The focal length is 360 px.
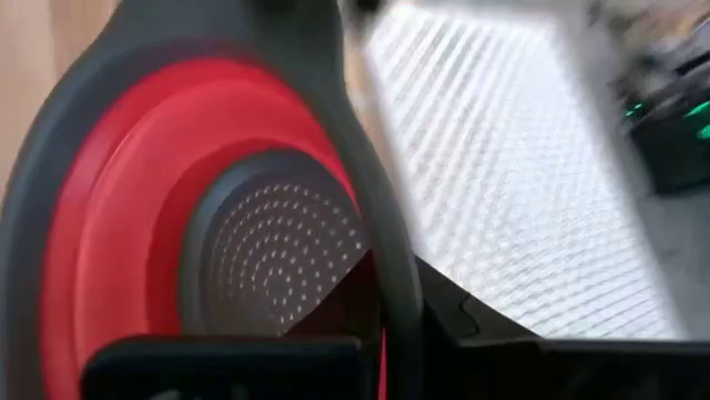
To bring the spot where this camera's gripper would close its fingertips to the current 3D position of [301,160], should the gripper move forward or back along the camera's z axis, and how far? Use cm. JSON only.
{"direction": "forward", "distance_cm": 4.0}

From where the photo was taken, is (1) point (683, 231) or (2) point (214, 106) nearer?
(2) point (214, 106)

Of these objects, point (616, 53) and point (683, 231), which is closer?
point (683, 231)

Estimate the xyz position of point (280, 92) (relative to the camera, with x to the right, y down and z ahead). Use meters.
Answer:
(-0.027, -0.040, 0.131)

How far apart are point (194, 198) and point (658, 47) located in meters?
3.225

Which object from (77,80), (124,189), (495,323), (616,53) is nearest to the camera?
(495,323)

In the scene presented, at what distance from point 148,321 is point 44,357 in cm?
4.2

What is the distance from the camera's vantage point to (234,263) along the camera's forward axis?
168mm

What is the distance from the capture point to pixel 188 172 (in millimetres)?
167

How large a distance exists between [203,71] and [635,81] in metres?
2.883

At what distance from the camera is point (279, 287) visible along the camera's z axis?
15.7 cm

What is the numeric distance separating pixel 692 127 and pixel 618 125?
1.430 feet

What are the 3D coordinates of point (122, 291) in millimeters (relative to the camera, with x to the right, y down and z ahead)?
(-111, 42, 172)

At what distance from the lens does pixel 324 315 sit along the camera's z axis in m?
0.066

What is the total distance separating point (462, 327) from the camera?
62mm

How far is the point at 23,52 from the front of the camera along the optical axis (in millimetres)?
254

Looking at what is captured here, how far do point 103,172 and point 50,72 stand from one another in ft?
0.538

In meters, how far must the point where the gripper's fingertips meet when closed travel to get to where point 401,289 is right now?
0.034

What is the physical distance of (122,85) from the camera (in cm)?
14.3

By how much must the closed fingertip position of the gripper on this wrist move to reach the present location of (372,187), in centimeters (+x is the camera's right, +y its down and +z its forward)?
(-0.7, -2.2, -2.9)

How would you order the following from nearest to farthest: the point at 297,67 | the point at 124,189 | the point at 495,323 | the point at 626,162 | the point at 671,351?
the point at 671,351
the point at 495,323
the point at 297,67
the point at 124,189
the point at 626,162

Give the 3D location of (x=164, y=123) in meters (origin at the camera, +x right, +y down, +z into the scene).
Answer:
(-0.082, -0.034, 0.155)

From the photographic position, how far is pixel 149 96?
147 mm

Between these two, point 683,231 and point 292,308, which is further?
point 683,231

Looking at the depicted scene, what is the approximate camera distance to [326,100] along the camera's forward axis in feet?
0.288

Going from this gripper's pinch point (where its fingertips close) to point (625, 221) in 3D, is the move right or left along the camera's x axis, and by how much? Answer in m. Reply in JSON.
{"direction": "right", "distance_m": 0.192}

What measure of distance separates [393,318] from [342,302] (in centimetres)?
1.2
